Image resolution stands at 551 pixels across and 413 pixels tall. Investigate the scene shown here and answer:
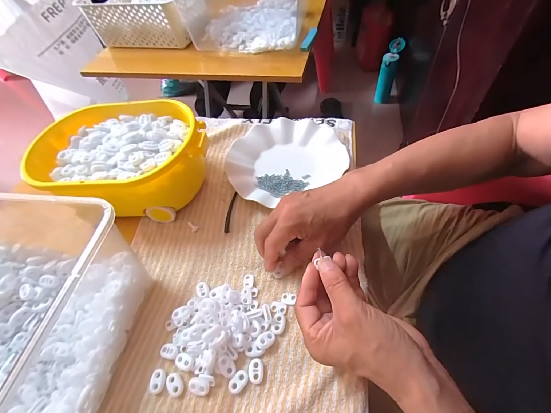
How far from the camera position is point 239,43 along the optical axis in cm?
72.3

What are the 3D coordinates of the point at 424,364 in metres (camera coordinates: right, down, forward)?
(0.115, 0.122, 0.215)

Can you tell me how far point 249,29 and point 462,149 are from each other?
66.2 cm

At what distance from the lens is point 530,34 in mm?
372

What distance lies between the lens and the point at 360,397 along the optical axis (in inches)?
10.65

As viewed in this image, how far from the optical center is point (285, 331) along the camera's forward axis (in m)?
0.313

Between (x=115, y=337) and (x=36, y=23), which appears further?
(x=36, y=23)

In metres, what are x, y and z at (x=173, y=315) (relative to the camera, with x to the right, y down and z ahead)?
(-0.116, 0.125, 0.319)

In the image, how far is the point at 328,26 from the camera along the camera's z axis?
4.575 feet

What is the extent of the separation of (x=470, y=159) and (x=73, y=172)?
20.31 inches

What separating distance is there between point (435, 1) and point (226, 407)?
157.1cm

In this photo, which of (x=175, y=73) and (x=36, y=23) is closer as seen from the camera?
(x=175, y=73)

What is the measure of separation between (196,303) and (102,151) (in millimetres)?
243

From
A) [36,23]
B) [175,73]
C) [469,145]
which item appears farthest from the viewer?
[36,23]

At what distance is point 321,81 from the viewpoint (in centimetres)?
140.5

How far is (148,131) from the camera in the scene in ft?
1.307

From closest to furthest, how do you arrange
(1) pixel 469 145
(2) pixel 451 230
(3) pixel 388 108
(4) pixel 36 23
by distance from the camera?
1. (1) pixel 469 145
2. (2) pixel 451 230
3. (4) pixel 36 23
4. (3) pixel 388 108

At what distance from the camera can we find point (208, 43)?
2.381 feet

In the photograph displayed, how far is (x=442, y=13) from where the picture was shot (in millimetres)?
645

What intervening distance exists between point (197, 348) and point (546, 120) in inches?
17.72

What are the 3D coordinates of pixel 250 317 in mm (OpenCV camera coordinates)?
(-29, 125, 315)

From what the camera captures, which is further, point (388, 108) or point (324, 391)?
point (388, 108)

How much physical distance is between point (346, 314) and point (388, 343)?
3.7cm
